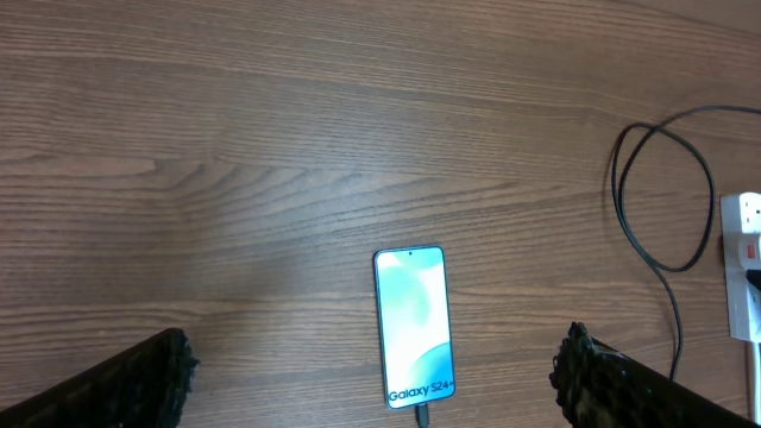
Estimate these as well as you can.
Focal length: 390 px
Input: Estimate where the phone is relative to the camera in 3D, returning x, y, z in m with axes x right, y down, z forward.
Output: (0.030, 0.059, 0.396)
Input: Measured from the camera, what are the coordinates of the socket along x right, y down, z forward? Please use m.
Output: (0.505, -0.012, 0.536)
